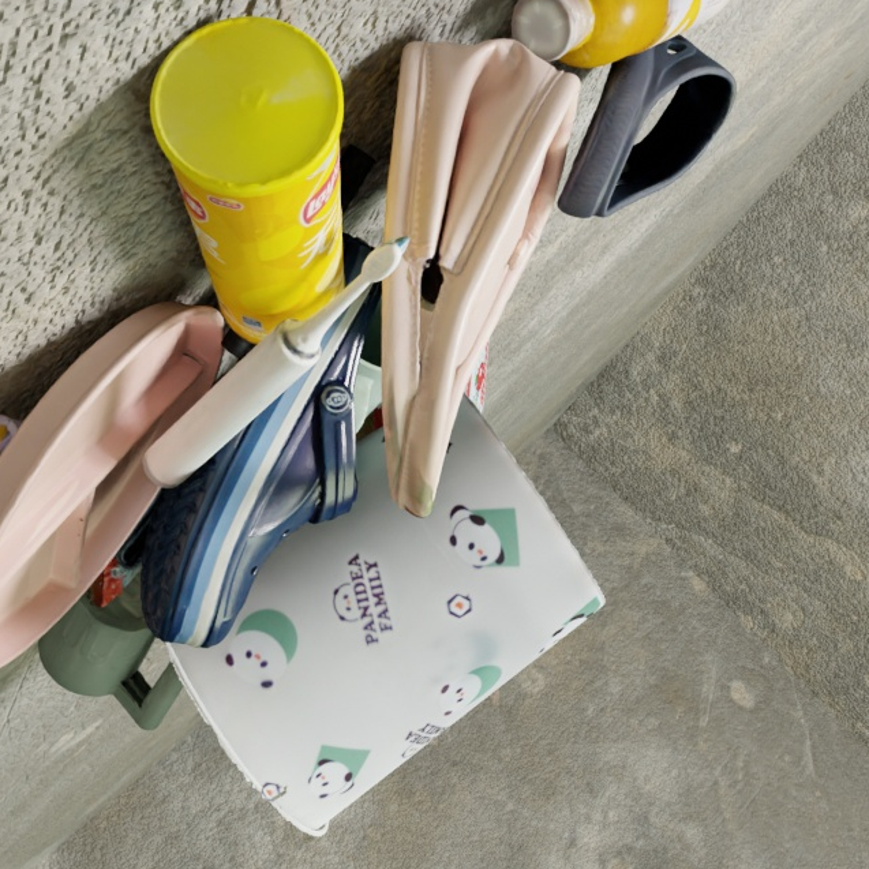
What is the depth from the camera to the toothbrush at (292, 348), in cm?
60.9
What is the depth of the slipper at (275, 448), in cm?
72.2
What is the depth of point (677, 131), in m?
0.75
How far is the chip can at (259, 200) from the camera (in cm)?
55.9
